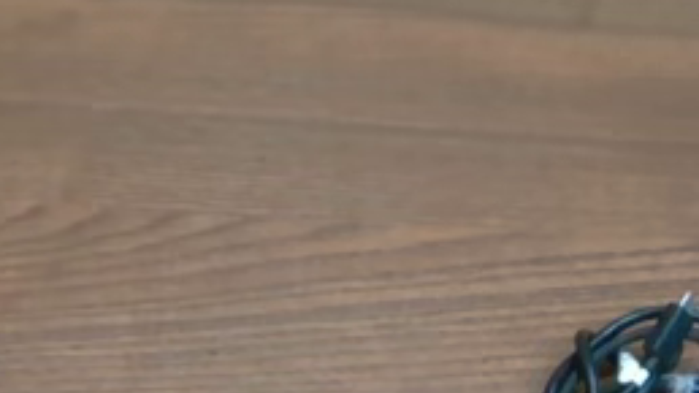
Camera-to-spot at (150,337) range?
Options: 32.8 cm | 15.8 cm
32.8 cm
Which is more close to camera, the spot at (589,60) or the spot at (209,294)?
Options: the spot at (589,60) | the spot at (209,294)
the spot at (209,294)
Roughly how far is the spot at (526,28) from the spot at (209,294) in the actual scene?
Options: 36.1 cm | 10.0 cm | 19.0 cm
36.1 cm
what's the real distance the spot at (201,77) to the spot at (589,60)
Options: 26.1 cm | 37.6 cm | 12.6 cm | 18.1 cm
26.1 cm
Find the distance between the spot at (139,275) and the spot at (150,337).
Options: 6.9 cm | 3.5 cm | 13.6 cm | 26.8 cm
3.5 cm
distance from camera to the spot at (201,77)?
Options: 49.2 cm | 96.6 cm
49.2 cm
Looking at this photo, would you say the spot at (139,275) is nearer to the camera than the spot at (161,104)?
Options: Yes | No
Yes
